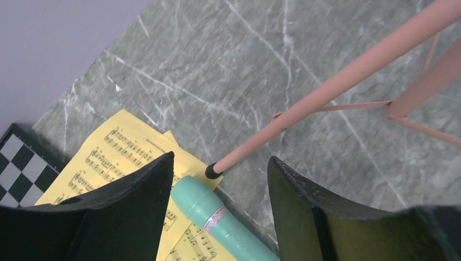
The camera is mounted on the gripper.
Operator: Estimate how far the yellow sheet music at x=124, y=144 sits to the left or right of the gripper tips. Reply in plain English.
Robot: To be in line with the yellow sheet music at x=124, y=144, the fingertips should slide 15.6 cm left.
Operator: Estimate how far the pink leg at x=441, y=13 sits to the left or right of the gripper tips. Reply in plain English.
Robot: To be in line with the pink leg at x=441, y=13, the fingertips should slide 10.0 cm right.
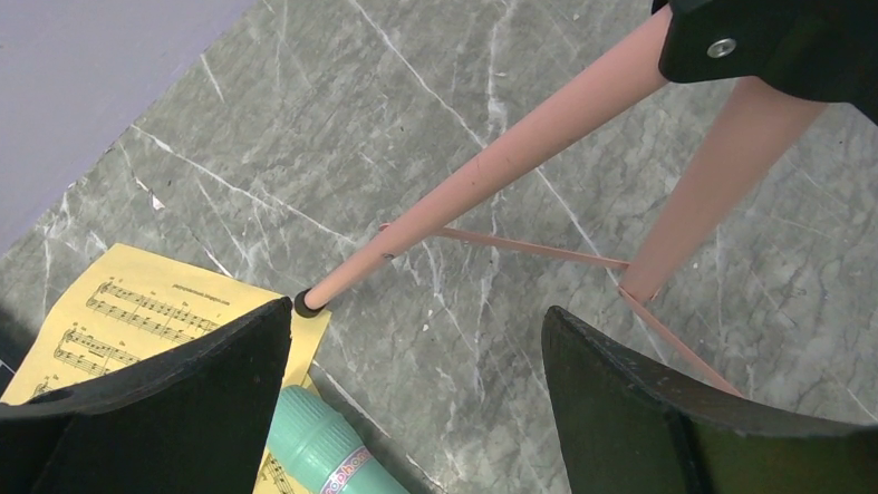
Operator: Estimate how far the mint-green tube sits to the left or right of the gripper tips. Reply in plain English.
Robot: To be in line with the mint-green tube, the fingertips should slide 6.1 cm left.
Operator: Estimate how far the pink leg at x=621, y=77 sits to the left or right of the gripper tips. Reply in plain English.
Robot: To be in line with the pink leg at x=621, y=77, the fingertips should slide 4.6 cm right.
